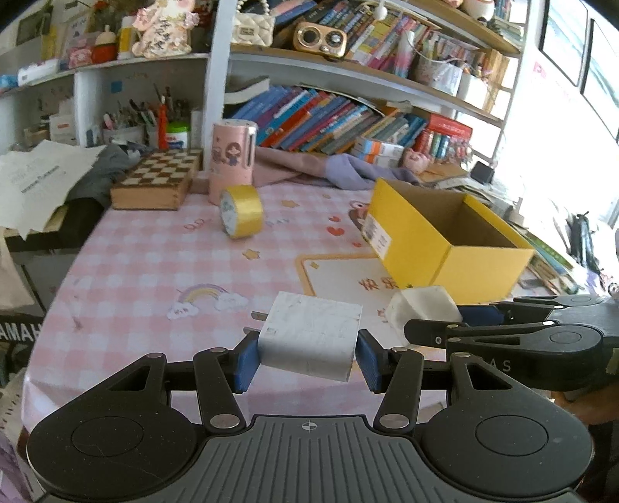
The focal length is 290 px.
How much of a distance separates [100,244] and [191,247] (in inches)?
6.63

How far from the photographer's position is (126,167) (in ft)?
1.72

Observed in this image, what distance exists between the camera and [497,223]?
1.566 feet

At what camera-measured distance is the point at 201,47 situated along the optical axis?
21.28 inches

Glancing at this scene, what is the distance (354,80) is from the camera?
2.782ft

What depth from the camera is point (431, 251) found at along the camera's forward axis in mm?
360

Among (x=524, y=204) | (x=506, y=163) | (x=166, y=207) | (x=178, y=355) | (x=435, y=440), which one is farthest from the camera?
(x=506, y=163)

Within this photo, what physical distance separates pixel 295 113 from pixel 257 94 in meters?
0.12

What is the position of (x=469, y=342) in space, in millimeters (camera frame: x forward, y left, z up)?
(133, -84, -40)

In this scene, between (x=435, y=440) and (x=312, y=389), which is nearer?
(x=435, y=440)

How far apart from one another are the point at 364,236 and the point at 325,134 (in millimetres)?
415

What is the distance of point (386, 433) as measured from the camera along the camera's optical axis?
57 mm

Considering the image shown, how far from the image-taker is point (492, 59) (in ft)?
2.14

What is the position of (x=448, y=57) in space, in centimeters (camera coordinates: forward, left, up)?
(59.7, -39.6, 60.3)

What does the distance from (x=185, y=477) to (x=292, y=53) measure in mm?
761

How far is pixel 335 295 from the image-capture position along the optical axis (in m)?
0.40

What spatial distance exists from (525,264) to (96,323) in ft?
2.17

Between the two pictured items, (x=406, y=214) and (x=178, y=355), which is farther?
(x=406, y=214)

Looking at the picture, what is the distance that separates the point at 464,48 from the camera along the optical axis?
66.3cm

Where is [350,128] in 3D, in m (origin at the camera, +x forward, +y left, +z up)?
(0.786, -0.117, 0.412)

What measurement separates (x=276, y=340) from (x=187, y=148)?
2.344ft

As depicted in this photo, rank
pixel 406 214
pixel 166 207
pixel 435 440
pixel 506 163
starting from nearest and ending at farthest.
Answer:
pixel 435 440, pixel 406 214, pixel 166 207, pixel 506 163

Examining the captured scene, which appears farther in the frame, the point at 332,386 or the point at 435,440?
the point at 332,386
